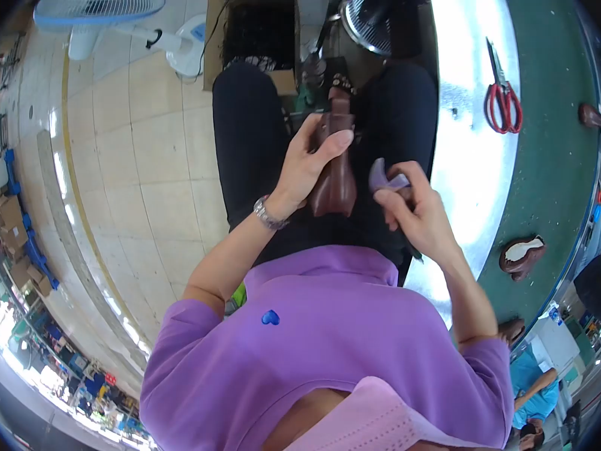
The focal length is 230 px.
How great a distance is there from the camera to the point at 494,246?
0.438m

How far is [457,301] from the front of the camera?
0.264 m

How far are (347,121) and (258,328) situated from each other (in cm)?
23.9

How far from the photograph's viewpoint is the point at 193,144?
1063 millimetres

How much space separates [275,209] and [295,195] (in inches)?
1.22

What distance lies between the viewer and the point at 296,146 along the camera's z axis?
0.285 metres

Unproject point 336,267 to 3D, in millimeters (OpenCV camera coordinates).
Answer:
(55, 63, 341)

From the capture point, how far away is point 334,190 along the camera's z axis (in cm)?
26.6

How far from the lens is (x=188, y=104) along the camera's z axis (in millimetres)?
953

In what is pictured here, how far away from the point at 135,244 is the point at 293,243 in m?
1.559

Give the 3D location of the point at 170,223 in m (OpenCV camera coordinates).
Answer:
(-0.833, -0.015, 1.317)

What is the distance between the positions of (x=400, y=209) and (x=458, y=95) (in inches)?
10.45

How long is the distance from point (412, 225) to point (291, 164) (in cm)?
16.3

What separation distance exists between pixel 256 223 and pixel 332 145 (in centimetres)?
15.2

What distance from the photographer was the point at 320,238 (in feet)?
1.460

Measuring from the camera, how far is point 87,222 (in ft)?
4.322

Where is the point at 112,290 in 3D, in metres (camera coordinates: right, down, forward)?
(-1.878, 0.644, 1.669)

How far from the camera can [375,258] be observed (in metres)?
0.377
